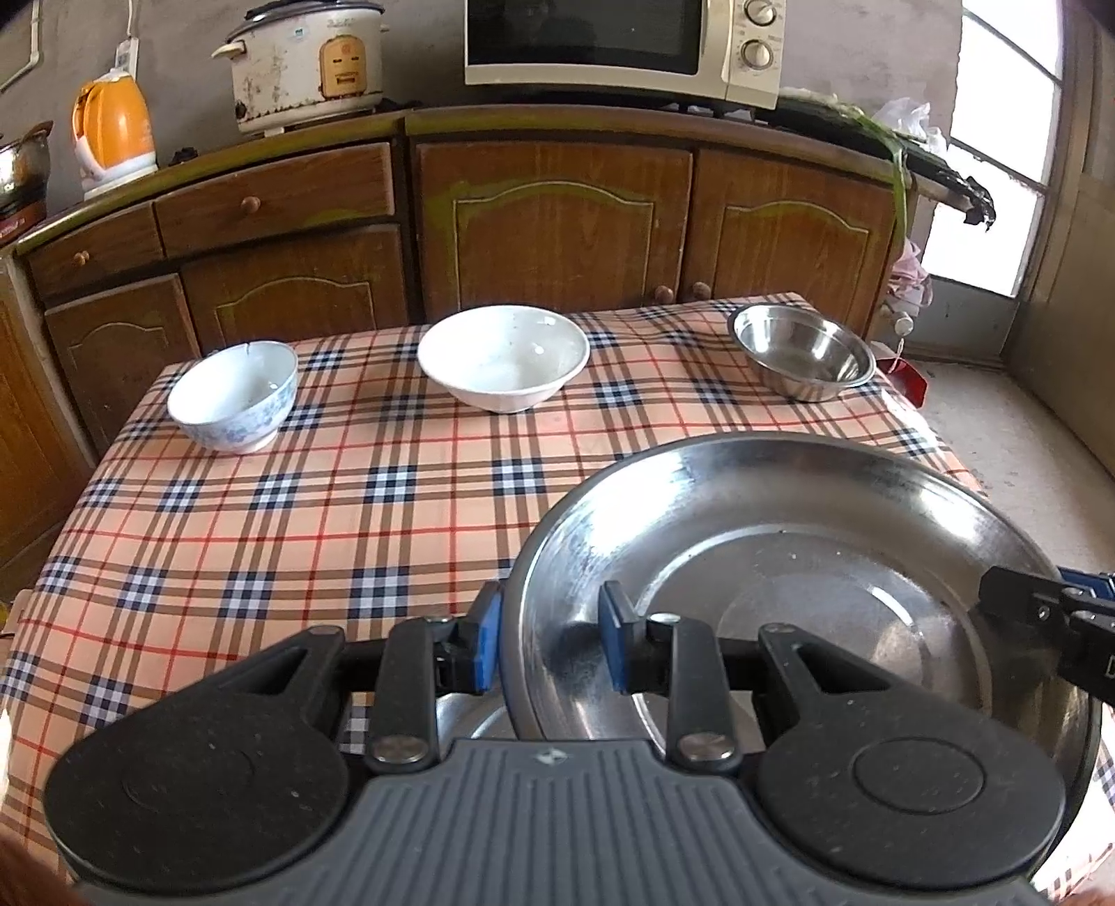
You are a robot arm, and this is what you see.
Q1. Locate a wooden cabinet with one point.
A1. (557, 223)

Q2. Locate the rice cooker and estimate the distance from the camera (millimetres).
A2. (306, 62), 547 mm

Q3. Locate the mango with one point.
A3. not found

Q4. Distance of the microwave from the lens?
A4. 537 mm

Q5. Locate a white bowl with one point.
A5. (503, 356)

